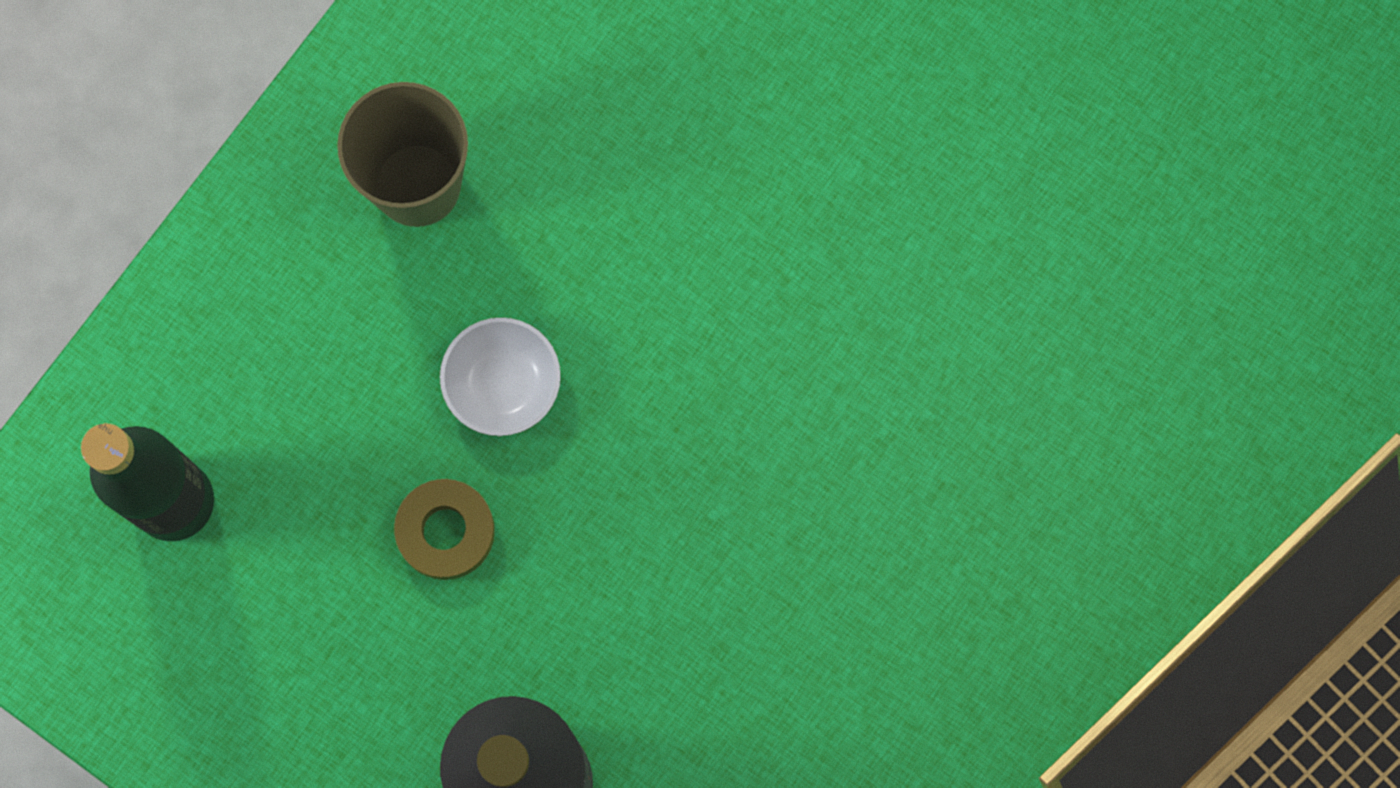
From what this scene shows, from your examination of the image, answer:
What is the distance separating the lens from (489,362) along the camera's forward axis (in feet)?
6.332

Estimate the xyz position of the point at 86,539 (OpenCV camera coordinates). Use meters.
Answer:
(-0.442, 0.105, 1.907)

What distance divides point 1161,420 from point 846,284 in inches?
9.84

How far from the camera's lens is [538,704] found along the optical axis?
1.653 metres

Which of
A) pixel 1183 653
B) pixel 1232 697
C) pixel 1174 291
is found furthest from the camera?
pixel 1174 291

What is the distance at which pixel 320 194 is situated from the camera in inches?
77.03

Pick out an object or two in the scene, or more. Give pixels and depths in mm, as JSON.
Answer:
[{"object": "bottle", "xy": [148, 481], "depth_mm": 1747}]

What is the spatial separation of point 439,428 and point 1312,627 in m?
0.635

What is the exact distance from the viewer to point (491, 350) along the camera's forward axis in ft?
6.333

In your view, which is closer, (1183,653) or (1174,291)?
(1183,653)

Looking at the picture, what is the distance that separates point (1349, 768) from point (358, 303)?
2.577ft

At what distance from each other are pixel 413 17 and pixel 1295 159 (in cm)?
66.6

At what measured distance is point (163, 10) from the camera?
2878 millimetres

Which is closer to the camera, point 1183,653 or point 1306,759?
point 1183,653

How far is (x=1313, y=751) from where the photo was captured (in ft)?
6.145

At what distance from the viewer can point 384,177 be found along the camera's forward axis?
6.415 ft

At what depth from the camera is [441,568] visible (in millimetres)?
1886

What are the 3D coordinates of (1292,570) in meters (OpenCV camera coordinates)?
(0.389, 0.116, 1.739)
